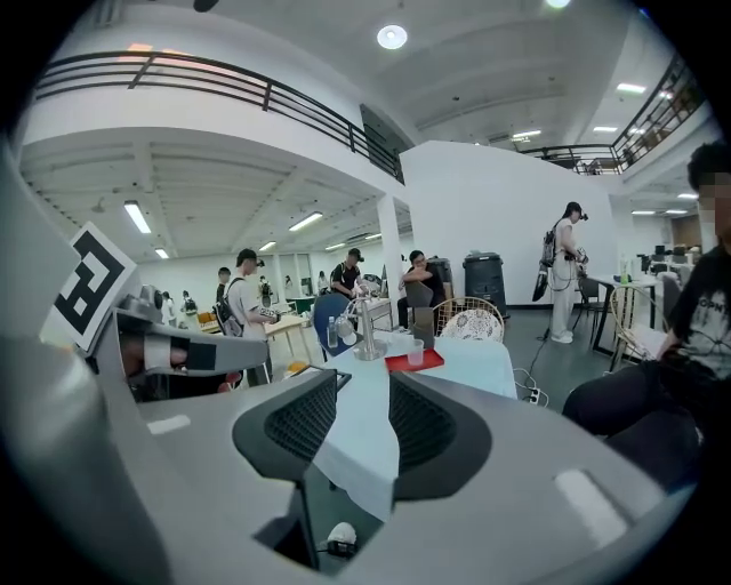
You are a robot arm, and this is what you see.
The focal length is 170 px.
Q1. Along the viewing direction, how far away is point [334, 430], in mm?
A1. 339 mm.

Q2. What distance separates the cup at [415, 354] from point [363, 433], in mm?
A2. 308 mm.

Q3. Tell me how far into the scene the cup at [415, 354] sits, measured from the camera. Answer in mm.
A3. 554 mm.

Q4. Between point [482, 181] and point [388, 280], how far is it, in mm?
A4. 2511 mm.

